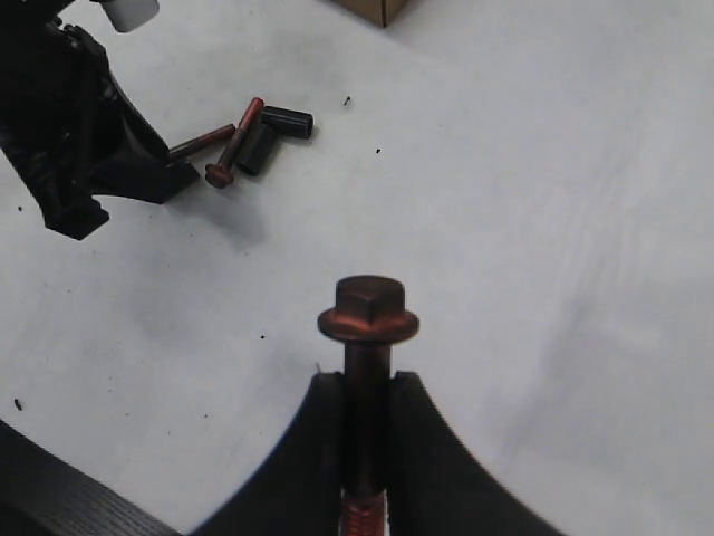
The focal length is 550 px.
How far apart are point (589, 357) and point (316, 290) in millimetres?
173

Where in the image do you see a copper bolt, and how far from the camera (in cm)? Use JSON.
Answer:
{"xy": [367, 318], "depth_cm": 10.0}

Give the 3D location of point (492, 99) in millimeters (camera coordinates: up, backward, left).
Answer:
(103, -394, -93)

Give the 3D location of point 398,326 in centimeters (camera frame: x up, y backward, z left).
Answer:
(-1.6, -10.2, -0.7)

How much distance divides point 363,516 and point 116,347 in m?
0.29

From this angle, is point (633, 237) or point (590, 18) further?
point (590, 18)

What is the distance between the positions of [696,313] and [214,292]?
302 millimetres

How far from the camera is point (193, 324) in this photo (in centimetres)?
34.8

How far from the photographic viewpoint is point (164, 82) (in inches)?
16.14

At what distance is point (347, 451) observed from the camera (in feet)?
0.34

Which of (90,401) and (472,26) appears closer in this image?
(90,401)

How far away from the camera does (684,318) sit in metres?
0.34

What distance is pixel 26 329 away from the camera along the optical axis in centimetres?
35.5

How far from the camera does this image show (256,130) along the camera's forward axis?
1.240 ft

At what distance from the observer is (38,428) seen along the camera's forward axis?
0.33m

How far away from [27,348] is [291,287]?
172 millimetres

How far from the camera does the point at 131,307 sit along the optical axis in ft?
1.16

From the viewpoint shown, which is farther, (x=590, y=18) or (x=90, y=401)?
(x=590, y=18)
